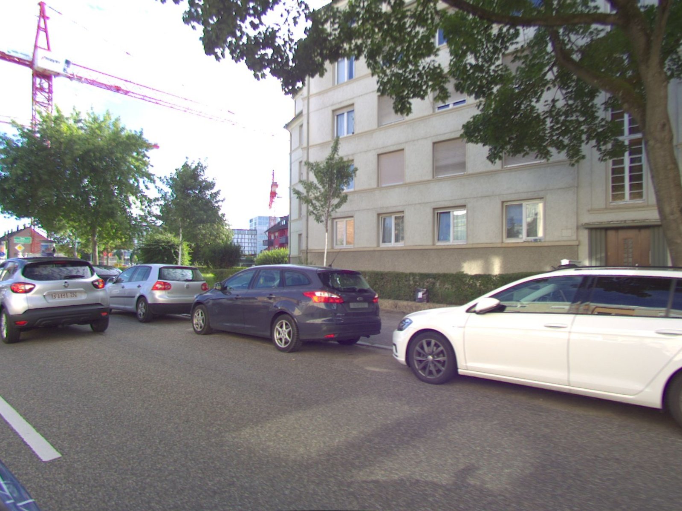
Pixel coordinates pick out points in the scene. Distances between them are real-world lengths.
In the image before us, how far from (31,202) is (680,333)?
27.9 metres

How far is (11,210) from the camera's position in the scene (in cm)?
2408

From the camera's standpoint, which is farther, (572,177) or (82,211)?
(82,211)

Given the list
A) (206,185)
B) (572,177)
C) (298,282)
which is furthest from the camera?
(206,185)

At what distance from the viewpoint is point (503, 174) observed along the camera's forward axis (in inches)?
698

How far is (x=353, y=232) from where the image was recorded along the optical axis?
22.8 meters

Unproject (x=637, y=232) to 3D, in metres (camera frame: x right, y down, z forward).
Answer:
(10.44, -0.78, 15.28)

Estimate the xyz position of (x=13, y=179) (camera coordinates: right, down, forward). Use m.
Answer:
(-17.61, -3.97, 22.31)

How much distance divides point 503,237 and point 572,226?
258 cm

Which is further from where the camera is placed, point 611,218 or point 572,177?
point 572,177

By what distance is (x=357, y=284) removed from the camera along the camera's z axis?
7185mm

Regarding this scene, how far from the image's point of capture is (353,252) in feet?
74.7

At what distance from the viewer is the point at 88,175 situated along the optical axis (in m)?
25.0

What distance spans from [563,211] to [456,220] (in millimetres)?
4595

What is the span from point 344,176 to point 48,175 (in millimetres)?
19132

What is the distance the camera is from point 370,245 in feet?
72.0

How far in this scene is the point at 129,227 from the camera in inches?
1069

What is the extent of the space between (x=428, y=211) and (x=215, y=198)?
9.96 m

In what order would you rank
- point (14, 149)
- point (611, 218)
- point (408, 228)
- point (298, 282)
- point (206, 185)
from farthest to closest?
point (14, 149) → point (408, 228) → point (206, 185) → point (611, 218) → point (298, 282)

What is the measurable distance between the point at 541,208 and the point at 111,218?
2442 centimetres

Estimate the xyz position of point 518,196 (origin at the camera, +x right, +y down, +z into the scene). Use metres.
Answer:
(7.19, -2.32, 17.47)

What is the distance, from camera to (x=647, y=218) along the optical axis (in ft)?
47.4

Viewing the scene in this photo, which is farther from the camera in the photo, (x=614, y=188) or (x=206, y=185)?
(x=206, y=185)
